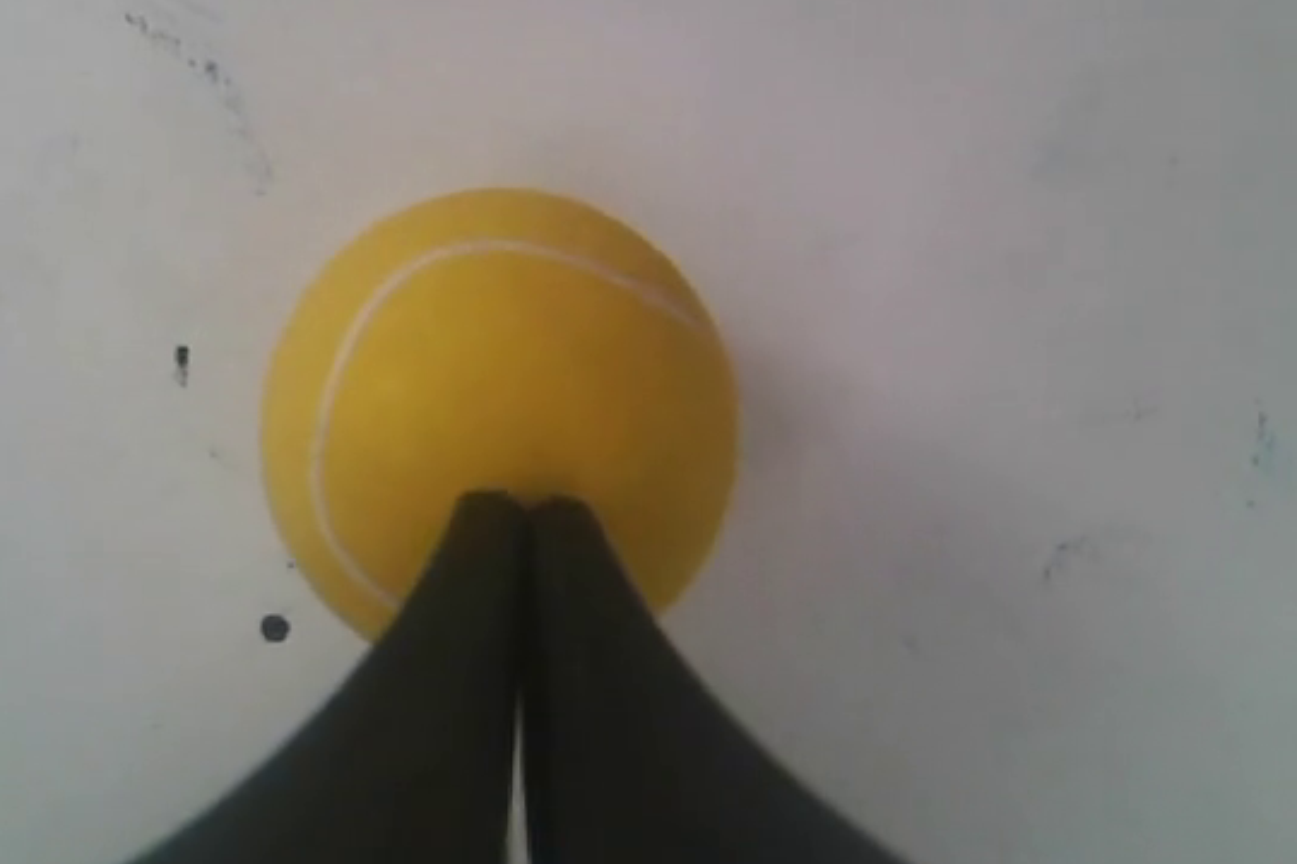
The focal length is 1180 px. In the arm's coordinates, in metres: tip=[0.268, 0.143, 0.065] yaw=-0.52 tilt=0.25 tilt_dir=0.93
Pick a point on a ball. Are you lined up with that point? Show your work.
Ball: at (492, 376)
Going straight down, the gripper lands at: (500, 446)
Error right in the picture ≈ -0.002 m
Error up in the picture ≈ 0.020 m
Picture right, in the arm's axes = (cos(yaw), sin(yaw)) = (cos(-0.52), sin(-0.52)) = (0.868, -0.497)
Picture up, in the arm's axes = (-sin(yaw), cos(yaw)) = (0.497, 0.868)
Move = error right × picture right + error up × picture up = -0.002 × (0.868, -0.497) + 0.020 × (0.497, 0.868) = (0.008, 0.018) m
Goal = tip + move = (0.268, 0.143) + (0.008, 0.018) = (0.276, 0.161) m
Distance to move = √(0.008² + 0.018²) = 0.01970 m
Lined up (within 0.02 m)? 0.01970 < 0.02, so yes
